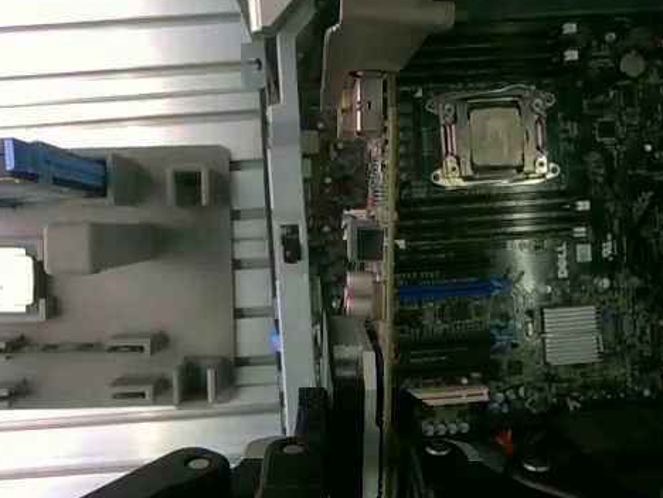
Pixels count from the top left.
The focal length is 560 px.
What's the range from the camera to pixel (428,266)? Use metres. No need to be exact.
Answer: Approximately 0.44 m.
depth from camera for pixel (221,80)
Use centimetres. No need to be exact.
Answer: Close to 45 cm.
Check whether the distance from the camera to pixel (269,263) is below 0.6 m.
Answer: yep
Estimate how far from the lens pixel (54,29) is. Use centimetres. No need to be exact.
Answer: Looks like 45 cm.
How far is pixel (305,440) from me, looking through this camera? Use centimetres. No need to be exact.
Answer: 11 cm.
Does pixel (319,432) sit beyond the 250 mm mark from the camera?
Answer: nope
